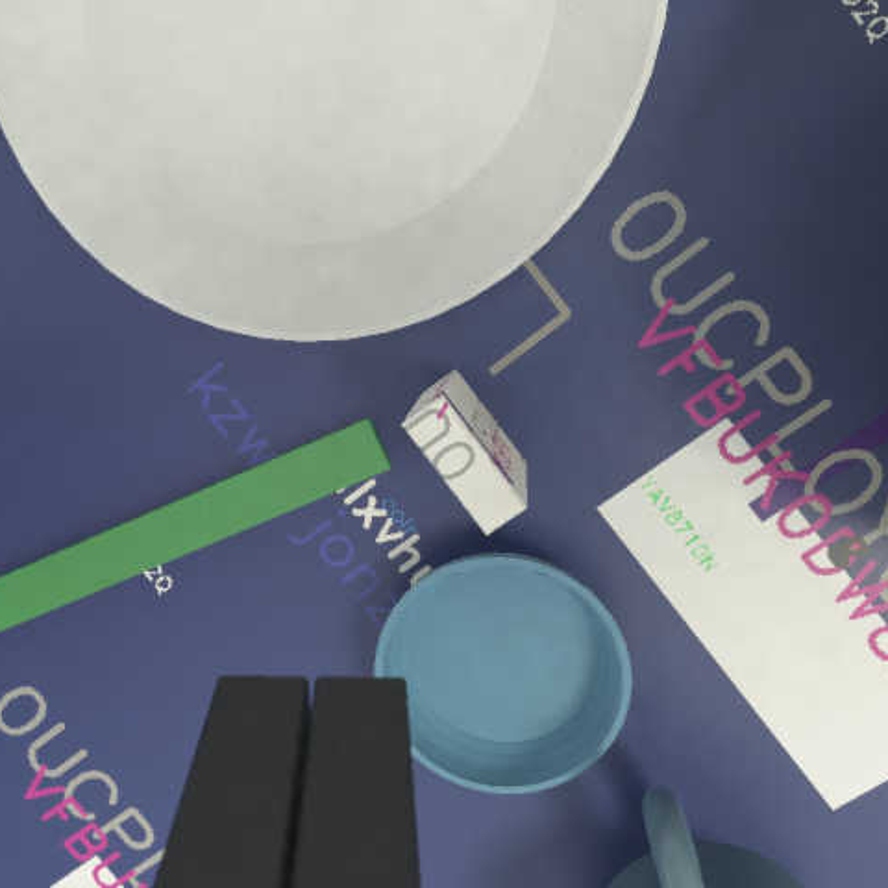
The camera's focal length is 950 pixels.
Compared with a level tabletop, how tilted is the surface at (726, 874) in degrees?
88 deg

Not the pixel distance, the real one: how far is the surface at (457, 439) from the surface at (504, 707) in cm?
10.6 cm

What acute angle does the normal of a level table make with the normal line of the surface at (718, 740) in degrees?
0 deg

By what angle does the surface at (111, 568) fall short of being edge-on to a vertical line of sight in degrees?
90 deg

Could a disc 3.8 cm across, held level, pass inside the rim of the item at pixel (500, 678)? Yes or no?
yes

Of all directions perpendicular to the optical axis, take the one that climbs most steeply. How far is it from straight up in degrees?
78 deg

